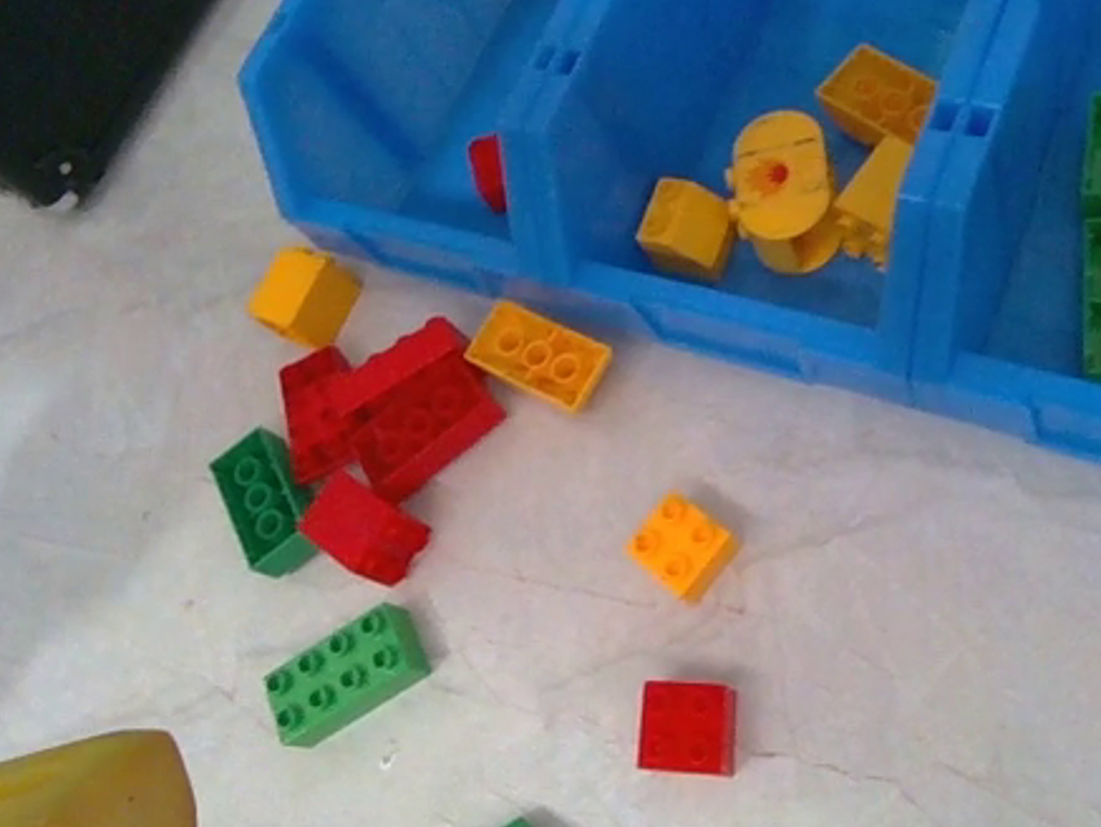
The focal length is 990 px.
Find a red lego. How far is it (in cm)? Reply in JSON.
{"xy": [686, 717], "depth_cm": 35.8}
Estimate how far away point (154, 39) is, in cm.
60.5
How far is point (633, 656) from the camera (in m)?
0.393
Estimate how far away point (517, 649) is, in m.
0.409
